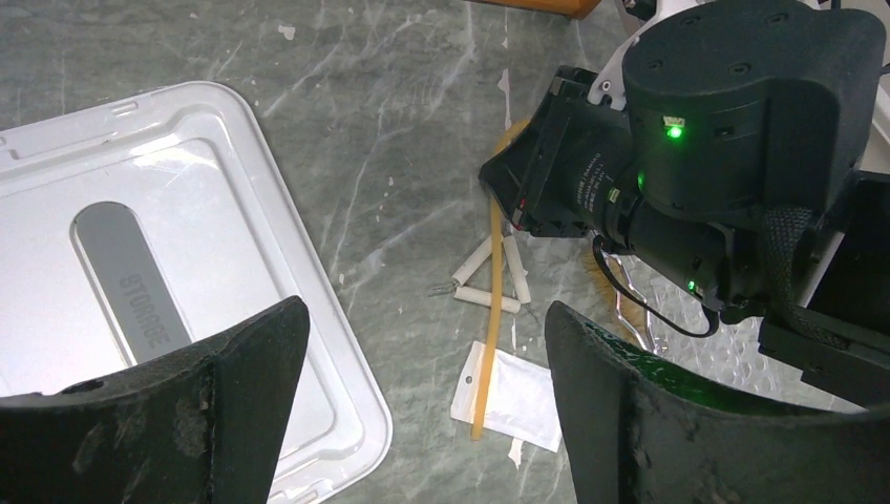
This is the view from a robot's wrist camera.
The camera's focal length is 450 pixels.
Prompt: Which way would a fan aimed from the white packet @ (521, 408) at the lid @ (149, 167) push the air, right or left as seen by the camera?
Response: Left.

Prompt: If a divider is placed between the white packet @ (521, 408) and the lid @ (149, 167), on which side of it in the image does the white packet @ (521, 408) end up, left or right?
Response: Right.

